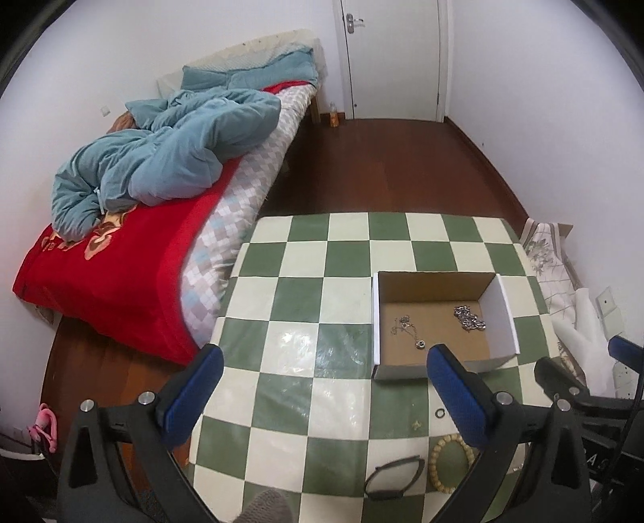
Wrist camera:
camera range to the open cardboard box located at (503, 314) (cm) ... 26.0
the point at (391, 162) to the open cardboard box located at (503, 314) dist (cm) ... 142.0
the bed located at (121, 258) observed depth (cm) ... 43.3
estimated depth of the point at (401, 331) (cm) ... 33.2
relative depth the point at (391, 162) wrt the green-and-white checked table located at (306, 306) (cm) ... 106.2
true distance the point at (262, 179) to the green-and-white checked table located at (306, 306) (cm) ... 44.3
